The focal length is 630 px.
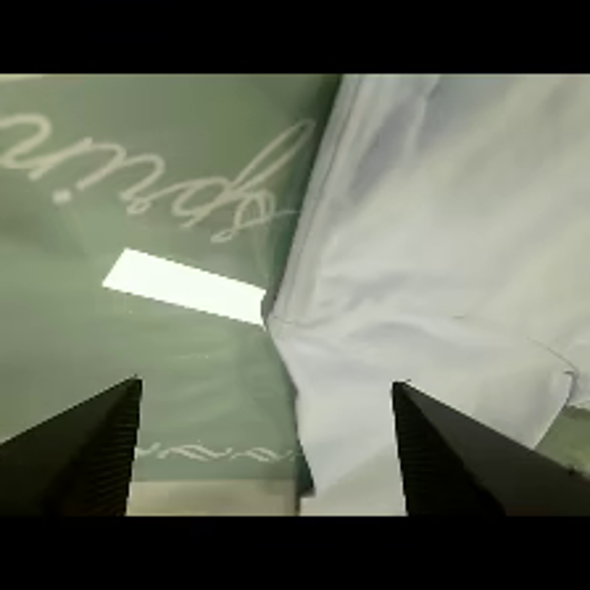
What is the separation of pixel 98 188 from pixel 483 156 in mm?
137

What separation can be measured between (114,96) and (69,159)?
0.076 feet

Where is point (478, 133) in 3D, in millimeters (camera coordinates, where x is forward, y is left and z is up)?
(222, -71, 61)

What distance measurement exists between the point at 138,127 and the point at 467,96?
0.354 ft

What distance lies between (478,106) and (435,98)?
0.062 ft

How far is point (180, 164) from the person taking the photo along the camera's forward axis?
0.196 m

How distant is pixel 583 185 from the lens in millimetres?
266

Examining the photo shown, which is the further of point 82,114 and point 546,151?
point 546,151

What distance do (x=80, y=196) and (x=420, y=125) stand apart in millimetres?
112

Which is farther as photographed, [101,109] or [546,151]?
[546,151]

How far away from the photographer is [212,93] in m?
0.184

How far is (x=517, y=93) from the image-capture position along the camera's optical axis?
21.7cm

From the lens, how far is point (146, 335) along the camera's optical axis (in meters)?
0.245

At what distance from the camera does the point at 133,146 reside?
0.610ft

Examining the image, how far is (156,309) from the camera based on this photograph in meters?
0.236

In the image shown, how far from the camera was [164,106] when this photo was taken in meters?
0.181

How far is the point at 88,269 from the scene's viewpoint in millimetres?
212

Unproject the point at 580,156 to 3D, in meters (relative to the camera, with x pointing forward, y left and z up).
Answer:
(0.253, -0.122, 0.059)

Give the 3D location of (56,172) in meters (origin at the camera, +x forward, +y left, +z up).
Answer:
(0.183, 0.063, 0.038)
